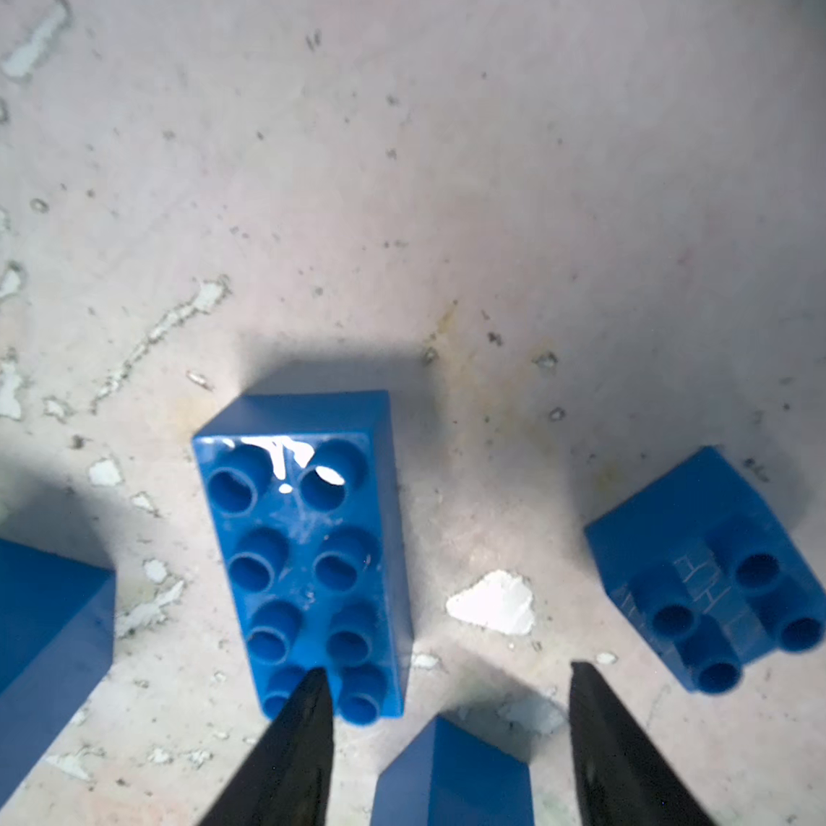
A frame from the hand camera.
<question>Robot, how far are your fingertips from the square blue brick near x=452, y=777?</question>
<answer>41 millimeters.</answer>
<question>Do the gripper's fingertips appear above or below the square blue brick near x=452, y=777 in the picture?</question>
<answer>Above.</answer>
